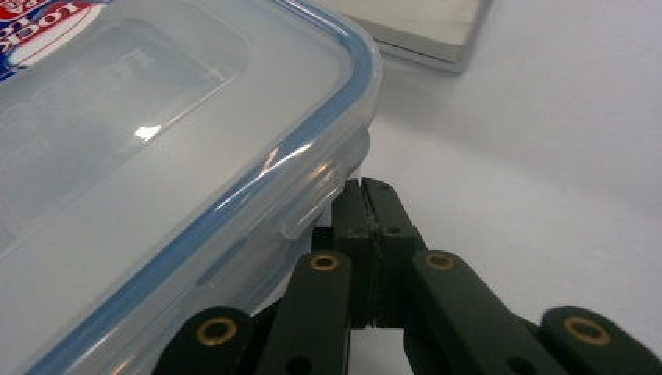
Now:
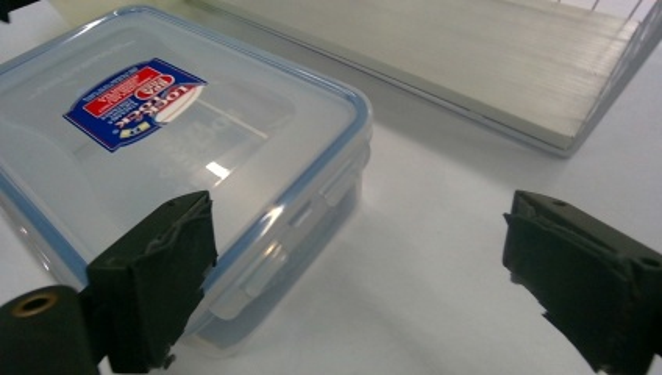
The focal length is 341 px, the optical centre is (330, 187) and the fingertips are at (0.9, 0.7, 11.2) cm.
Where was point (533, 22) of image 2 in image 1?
out of view
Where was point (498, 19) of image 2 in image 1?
out of view
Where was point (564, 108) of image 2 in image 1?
[448, 10]
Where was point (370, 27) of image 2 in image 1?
out of view
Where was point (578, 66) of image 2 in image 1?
out of view
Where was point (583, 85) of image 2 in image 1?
out of view
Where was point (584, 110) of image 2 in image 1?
[470, 8]
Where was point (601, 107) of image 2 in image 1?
[485, 3]
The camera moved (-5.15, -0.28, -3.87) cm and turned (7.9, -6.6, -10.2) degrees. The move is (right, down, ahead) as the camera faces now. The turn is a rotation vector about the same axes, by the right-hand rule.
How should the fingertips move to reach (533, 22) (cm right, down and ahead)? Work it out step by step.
Match in image 1: out of view, so can't triangulate
Depth by eye ≈ 26.5 cm
Right of the camera ≈ 16.0 cm
Down from the camera ≈ -12.9 cm
From the fingertips = (right, down, depth) − fingertips = (16.0, -12.9, 26.5) − (0.9, 0.7, 11.2) = (15.1, -13.6, 15.3) cm
If I closed now, would that point be between the fingertips? no
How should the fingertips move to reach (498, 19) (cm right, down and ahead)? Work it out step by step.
Match in image 1: out of view, so can't triangulate
Depth by eye ≈ 27.1 cm
Right of the camera ≈ 13.5 cm
Down from the camera ≈ -13.5 cm
From the fingertips = (right, down, depth) − fingertips = (13.5, -13.5, 27.1) − (0.9, 0.7, 11.2) = (12.6, -14.2, 15.9) cm
If I closed now, would that point be between the fingertips? no
